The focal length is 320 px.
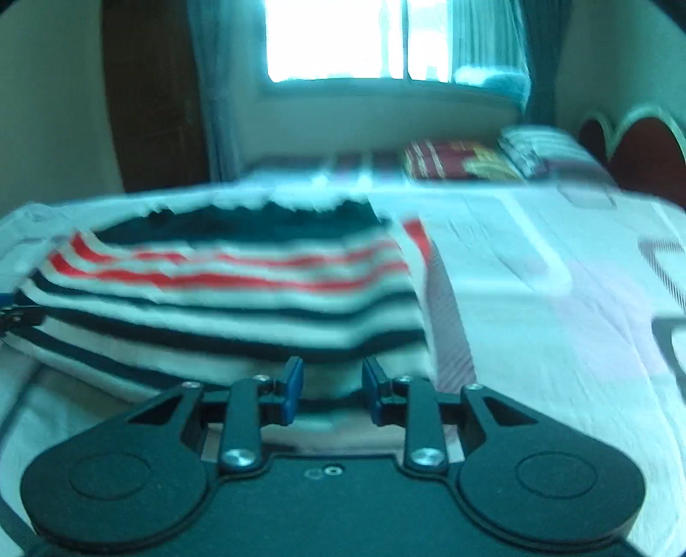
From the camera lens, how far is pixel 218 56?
1305 mm

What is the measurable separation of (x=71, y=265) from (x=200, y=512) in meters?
0.380

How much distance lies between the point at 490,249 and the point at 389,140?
159.6cm

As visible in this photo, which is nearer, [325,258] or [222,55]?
[325,258]

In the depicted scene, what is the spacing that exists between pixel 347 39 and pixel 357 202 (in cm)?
175.0

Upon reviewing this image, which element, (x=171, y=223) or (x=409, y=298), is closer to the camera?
(x=409, y=298)

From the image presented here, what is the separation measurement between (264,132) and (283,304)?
1.783m

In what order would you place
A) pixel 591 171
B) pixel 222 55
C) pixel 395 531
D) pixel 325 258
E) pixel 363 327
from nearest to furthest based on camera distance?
pixel 395 531 < pixel 363 327 < pixel 325 258 < pixel 591 171 < pixel 222 55

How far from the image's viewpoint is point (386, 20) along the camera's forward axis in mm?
1330

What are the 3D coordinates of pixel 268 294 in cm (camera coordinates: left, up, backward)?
(5.1, -0.1, -23.4)

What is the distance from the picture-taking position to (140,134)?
1.692 meters

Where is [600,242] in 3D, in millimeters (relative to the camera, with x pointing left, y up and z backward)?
(-342, 65, -303)

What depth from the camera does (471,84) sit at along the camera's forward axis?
4.809 feet

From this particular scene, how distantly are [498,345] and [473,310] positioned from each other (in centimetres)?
4.0

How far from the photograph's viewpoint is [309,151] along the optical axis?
5.687 feet

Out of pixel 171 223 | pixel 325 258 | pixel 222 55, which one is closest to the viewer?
pixel 325 258

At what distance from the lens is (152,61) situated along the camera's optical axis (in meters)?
1.371

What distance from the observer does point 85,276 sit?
259 millimetres

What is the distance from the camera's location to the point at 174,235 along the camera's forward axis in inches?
13.41

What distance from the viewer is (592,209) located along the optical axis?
0.366 metres

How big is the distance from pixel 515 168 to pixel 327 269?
137.4 centimetres

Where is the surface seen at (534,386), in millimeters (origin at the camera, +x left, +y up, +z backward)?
(-127, -60, -170)

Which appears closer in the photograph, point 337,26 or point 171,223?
point 171,223
